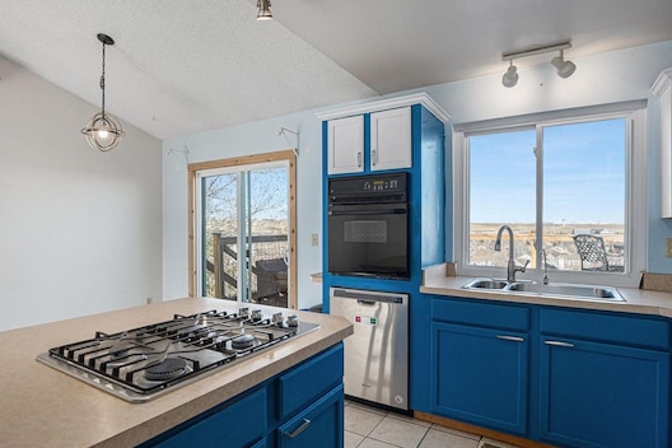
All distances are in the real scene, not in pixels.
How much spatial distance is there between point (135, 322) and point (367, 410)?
75.2 inches

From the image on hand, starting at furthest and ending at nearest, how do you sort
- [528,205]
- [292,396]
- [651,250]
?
1. [528,205]
2. [651,250]
3. [292,396]

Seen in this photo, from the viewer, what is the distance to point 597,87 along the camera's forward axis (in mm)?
2710

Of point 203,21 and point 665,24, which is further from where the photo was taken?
point 203,21

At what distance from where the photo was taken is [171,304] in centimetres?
193

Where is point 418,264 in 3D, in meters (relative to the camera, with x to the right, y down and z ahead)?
(0.55, 0.27, 2.68)

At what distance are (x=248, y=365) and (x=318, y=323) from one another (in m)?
0.52

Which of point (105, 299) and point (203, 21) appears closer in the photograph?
point (203, 21)

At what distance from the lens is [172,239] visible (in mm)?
4984

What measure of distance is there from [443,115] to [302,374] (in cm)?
241

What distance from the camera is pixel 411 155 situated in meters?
2.70

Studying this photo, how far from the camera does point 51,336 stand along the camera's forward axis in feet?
4.45

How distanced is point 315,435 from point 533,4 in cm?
233

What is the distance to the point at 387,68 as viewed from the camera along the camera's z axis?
289cm

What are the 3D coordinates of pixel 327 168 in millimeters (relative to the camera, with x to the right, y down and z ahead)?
(-71, -428, 3006)

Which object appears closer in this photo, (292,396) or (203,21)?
(292,396)

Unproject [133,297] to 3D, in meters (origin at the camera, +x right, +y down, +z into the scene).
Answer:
(-2.52, 0.91, 4.68)

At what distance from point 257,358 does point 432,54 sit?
2337mm

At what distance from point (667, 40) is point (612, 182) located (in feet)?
2.94

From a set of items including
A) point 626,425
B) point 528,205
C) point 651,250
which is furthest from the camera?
point 528,205

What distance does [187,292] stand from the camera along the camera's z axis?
4819mm

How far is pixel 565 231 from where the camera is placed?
291 centimetres

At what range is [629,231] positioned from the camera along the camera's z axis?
270 centimetres
